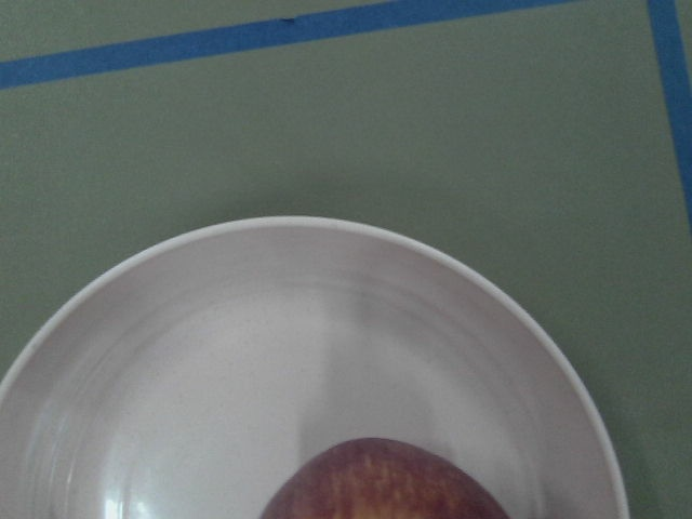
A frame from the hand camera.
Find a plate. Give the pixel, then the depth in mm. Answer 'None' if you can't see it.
270,357, 172 millimetres

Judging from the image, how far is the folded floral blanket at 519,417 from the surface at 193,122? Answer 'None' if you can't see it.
None

